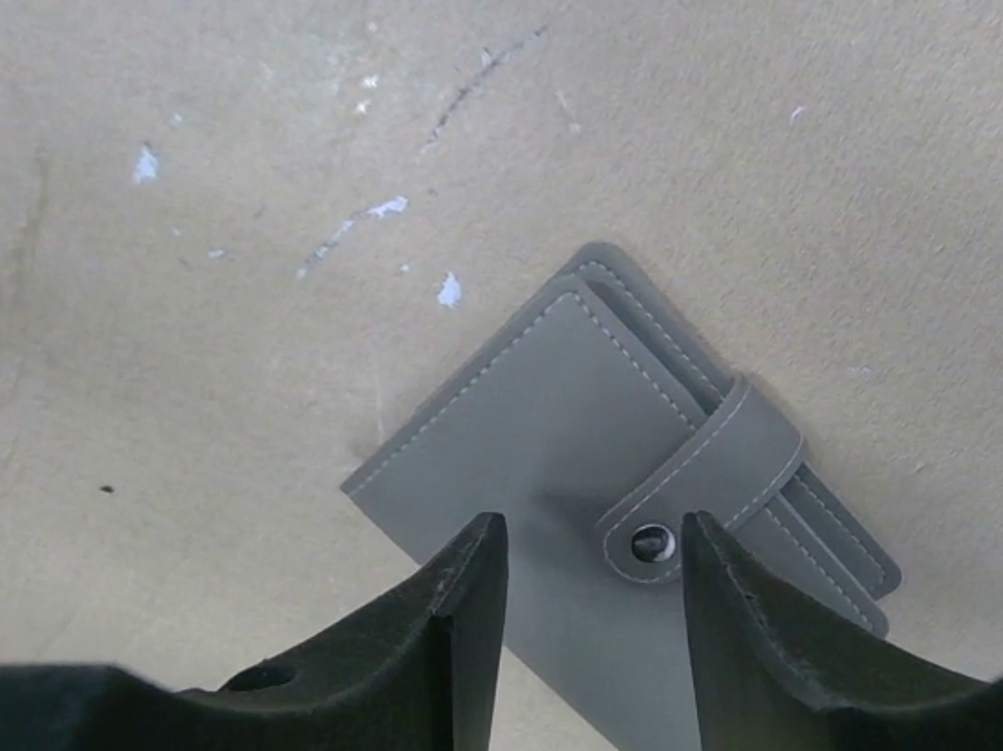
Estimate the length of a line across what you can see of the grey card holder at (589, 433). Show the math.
True span ≈ 8.5 cm
Edges: (517, 654), (770, 401)
Span in pixels = √((770 − 517)² + (654 − 401)²) = 358 px
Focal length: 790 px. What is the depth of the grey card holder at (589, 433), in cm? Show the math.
Distance from the camera = focal length × true span ÷ span in pixels = 790 × 8.5 ÷ 358 = 18.8 cm
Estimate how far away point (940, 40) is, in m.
0.152
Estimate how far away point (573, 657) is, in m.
0.192
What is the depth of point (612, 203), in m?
0.165
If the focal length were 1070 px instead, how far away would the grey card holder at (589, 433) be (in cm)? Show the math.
Distance from the camera = focal length × true span ÷ span in pixels = 1070 × 8.5 ÷ 358 = 25.4 cm
